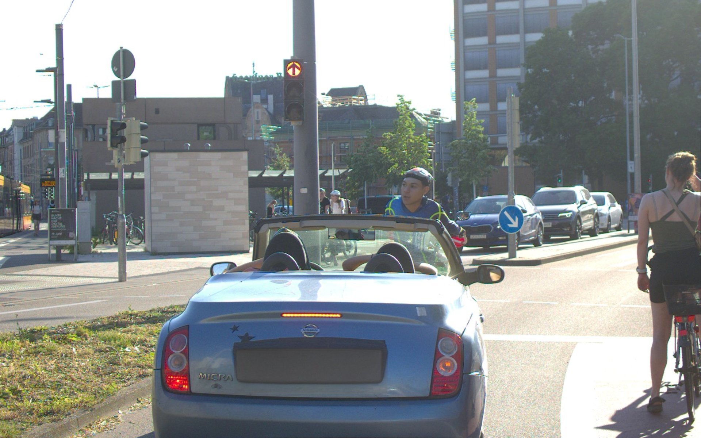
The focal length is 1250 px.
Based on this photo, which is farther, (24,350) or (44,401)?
(24,350)

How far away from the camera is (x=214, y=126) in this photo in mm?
72741

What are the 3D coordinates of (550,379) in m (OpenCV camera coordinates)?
(1.70, 1.37, 10.51)

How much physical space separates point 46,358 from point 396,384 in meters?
5.65

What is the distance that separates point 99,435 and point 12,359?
9.60 ft

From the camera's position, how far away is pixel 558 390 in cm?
995

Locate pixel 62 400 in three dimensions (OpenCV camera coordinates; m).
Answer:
(-1.95, 1.26, 8.54)

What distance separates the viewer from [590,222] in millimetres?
38266

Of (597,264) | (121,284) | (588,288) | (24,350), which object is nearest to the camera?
(24,350)

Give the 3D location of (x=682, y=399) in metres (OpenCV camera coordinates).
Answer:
(2.36, 1.30, 8.84)

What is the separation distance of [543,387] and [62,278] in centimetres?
1684

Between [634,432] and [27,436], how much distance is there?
3.86 meters

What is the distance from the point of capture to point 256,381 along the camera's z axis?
5.57m

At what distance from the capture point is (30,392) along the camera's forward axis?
889 cm

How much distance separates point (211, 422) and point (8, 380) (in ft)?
13.1

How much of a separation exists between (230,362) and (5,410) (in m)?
3.10

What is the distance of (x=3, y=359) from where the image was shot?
34.8 feet

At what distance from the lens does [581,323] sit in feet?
49.8

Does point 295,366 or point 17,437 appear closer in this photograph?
point 295,366

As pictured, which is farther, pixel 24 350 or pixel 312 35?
pixel 312 35

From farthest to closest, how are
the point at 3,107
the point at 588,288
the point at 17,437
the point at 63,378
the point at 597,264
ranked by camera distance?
1. the point at 3,107
2. the point at 597,264
3. the point at 588,288
4. the point at 63,378
5. the point at 17,437

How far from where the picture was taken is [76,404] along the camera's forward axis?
8.41 meters

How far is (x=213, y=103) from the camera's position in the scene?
7240cm
